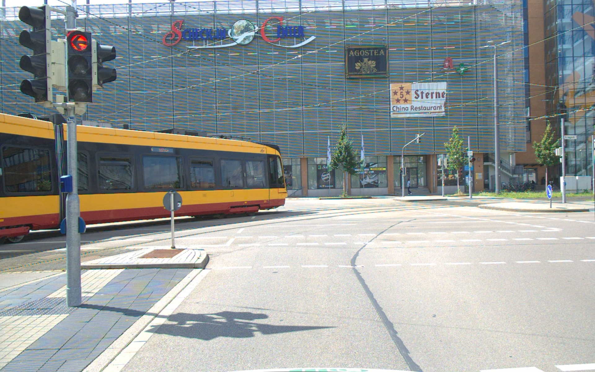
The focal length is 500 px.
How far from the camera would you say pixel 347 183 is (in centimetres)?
6218

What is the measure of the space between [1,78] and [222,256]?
67.4 m

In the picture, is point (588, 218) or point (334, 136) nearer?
point (588, 218)

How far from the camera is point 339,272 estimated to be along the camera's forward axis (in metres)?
8.44

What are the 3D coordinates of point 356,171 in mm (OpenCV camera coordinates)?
(5904, -1147, 54196)

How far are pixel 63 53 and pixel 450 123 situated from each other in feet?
195

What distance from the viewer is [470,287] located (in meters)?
7.22

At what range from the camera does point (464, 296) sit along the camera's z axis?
6662mm

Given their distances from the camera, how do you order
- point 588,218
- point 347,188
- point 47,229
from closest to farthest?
point 47,229 → point 588,218 → point 347,188

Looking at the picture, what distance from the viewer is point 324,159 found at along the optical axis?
6253 centimetres

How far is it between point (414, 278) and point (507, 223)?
981 centimetres

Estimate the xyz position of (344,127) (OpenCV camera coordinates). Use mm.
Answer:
(4546, -5647, 53650)

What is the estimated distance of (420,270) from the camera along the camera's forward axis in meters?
8.61

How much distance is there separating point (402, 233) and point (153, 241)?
6.84 meters

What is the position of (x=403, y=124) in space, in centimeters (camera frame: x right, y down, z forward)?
(1257, -693, 6185)

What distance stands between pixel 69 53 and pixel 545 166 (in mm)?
70749

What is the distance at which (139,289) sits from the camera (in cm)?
694

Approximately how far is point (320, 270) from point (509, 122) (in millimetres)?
58998

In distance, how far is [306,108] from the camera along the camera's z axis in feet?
203

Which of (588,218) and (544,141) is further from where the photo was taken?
(544,141)

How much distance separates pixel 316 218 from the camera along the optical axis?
65.8 feet

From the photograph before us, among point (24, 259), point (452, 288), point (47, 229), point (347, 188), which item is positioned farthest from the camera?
point (347, 188)

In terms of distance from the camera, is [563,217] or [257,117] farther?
[257,117]
